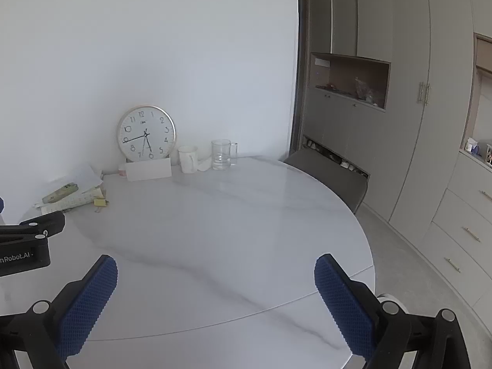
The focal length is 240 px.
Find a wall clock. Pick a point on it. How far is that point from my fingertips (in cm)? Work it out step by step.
Where the fingertips would meet: at (217, 256), depth ≈ 12.9 cm
Wall clock: at (145, 134), depth ≈ 96.3 cm
Ahead = object depth - fingertip depth = 96.3 - 12.9 = 83.4 cm
Right of the fingertips ≈ -29.4 cm
Down from the fingertips ≈ -27.2 cm
Straight-line distance = sqrt(ahead^2 + right^2 + down^2) = sqrt(83.4^2 + (-29.4)^2 + (-27.2)^2) = 92.5 cm
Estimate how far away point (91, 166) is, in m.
0.99
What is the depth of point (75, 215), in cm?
75.6
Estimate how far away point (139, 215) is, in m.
0.77
